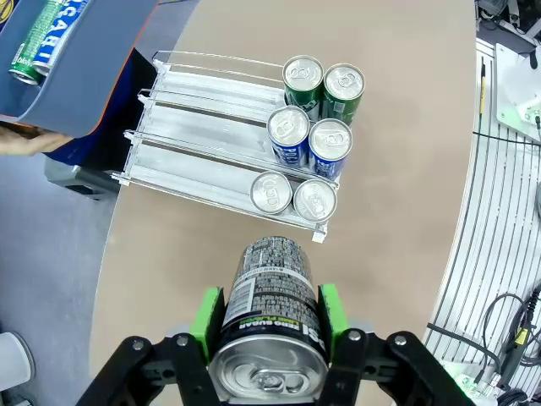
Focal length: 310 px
Taking 20 cm as the threshold, is the black can at column 271, row 315 beyond it from the camera? no
Estimate the distance between the camera and the spot at pixel column 160, row 369. [centimetres] 9.6
Guess how far the spot at pixel column 75, row 289 is from the lens. [centimetres] 146.8
please estimate depth for the spot at pixel column 237, row 137
[centimetres] 50.1
How far into the scene is the spot at pixel column 196, row 344, counting from the camera? [centimetres] 10.3
The spot at pixel column 215, row 258 — depth? [centimetres] 49.5
